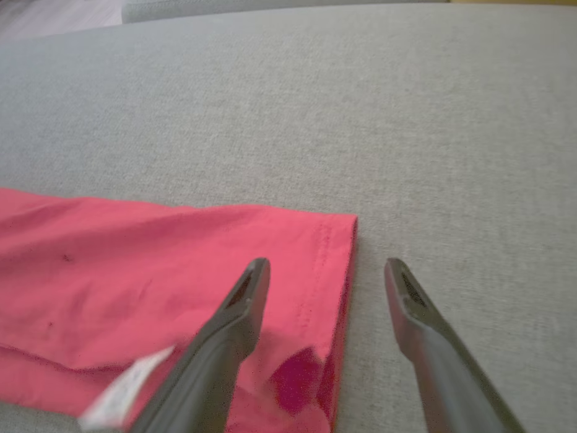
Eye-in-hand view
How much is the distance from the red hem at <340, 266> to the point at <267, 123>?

132 millimeters

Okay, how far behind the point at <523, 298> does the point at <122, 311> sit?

30 millimeters

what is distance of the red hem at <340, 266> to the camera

151 millimeters

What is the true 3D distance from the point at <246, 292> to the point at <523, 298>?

138 millimeters

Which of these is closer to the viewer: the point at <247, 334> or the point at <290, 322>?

the point at <247, 334>

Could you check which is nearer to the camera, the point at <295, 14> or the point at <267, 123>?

the point at <267, 123>

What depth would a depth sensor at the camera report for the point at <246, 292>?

94 millimeters

